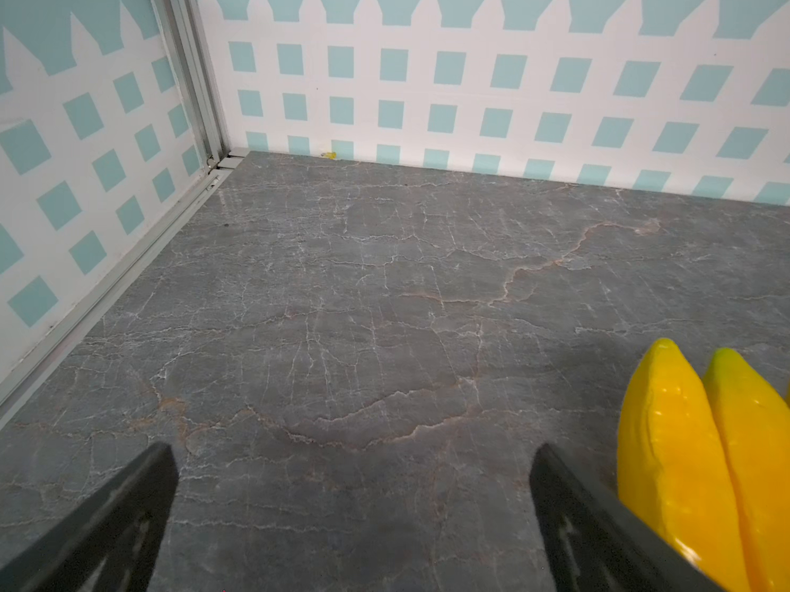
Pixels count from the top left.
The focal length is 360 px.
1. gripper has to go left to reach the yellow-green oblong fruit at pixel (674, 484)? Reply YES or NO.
NO
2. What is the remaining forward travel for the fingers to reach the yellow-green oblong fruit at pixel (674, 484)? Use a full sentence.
For the fingertips to be even with the yellow-green oblong fruit at pixel (674, 484), the arm must advance 2.5 centimeters.
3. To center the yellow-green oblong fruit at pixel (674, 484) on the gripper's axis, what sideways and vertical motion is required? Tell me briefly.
Go 12.8 centimeters to the right and 4.7 centimeters down.
